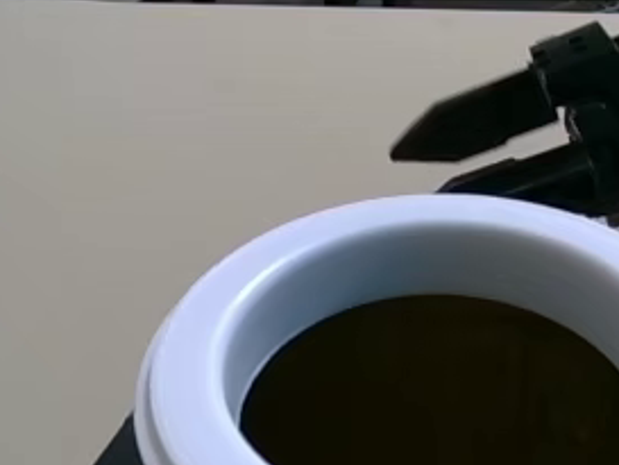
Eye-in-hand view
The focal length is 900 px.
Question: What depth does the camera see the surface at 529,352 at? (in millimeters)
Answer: 94 mm

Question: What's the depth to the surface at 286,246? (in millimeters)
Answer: 91 mm

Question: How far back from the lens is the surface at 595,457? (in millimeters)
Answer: 90 mm

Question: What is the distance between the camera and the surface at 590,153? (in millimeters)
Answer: 331 mm

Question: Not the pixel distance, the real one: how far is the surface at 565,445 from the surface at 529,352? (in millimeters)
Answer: 11 mm

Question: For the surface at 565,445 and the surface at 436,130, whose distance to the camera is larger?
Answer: the surface at 436,130

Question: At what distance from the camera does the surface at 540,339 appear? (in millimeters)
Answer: 93 mm

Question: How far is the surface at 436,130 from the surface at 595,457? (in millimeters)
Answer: 284 mm

